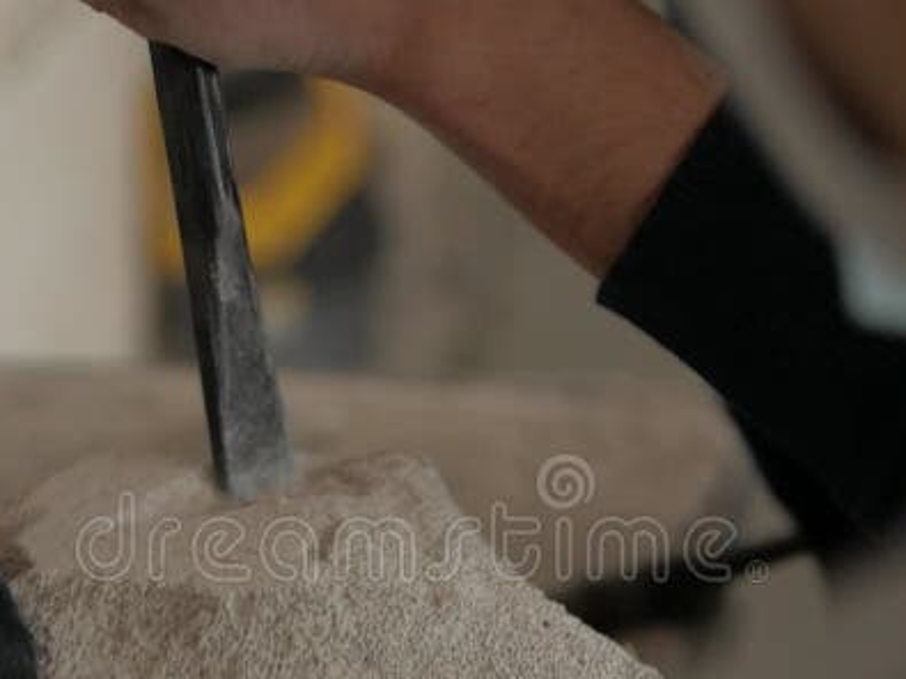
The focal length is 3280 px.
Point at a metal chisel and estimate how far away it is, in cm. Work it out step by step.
Location: (219, 283)
Edge pixels: (173, 49), (260, 494)
Size in the image = √((260 - 173)² + (494 - 49)²) = 453 px
Actual size ≈ 13.6 cm
Distance from the camera = focal length × actual size / size in the image = 3280 × 13.6 / 453 = 98.5 cm
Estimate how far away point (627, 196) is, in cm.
108.5
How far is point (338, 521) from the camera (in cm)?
93.8
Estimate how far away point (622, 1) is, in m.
1.094
